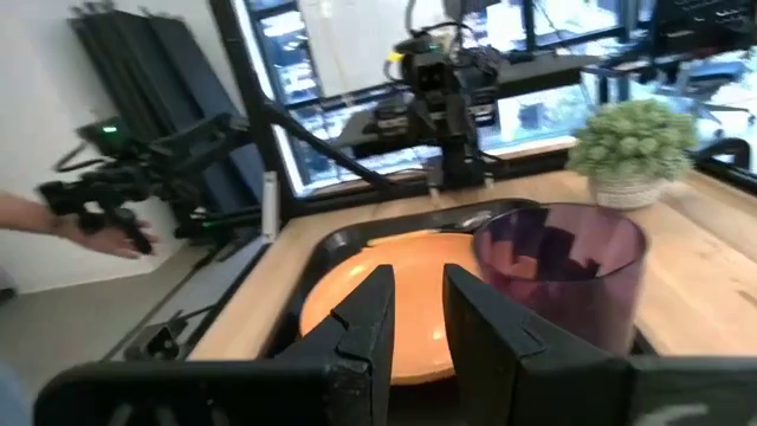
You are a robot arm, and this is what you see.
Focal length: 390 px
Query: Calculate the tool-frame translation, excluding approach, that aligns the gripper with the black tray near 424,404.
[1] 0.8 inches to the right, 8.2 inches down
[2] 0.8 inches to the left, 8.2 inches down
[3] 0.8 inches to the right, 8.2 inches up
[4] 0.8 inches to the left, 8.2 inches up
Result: 1
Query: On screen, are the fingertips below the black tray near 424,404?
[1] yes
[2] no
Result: 2
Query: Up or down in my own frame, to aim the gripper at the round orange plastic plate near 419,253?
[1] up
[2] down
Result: 2
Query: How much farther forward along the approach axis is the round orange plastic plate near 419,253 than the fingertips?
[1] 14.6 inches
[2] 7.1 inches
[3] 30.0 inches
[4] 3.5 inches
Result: 1
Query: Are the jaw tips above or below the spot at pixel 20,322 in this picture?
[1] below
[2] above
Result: 2
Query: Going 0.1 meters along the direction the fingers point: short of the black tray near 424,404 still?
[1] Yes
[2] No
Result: 1
